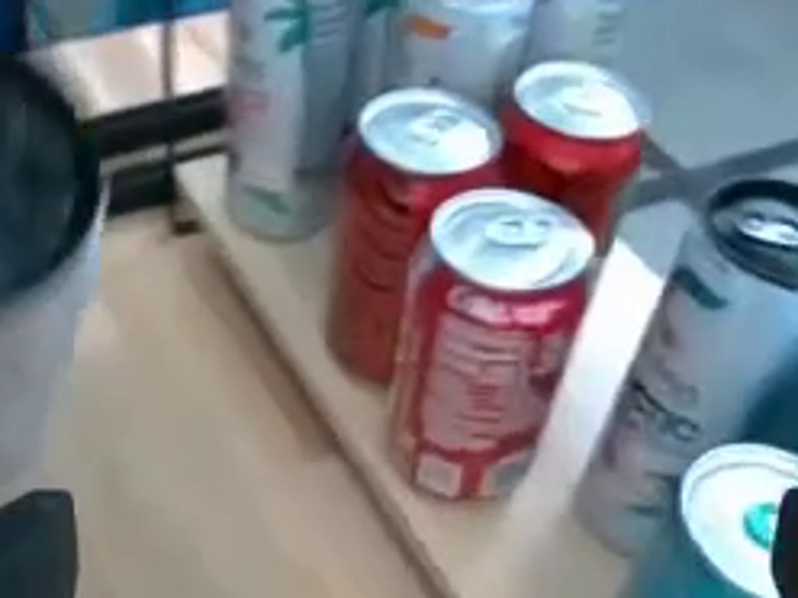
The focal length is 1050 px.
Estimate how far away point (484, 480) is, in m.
0.422
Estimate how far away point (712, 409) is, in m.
0.356
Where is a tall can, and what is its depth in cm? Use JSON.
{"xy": [760, 287], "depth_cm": 32.1}
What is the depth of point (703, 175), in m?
2.139
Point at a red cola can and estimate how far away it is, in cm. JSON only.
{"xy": [426, 149], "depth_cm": 39.9}
